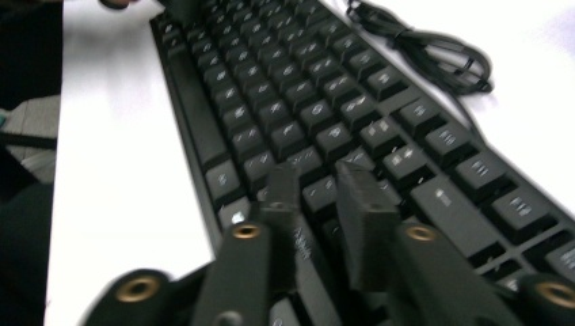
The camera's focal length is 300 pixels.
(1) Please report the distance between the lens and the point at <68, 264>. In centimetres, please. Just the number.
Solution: 15.8
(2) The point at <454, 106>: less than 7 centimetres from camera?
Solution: Nope.
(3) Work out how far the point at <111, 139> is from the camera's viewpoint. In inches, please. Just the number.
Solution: 8.1
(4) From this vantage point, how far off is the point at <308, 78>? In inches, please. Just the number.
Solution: 7.0
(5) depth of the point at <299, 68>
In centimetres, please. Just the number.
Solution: 18.5
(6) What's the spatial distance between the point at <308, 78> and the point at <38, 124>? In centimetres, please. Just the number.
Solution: 164.1
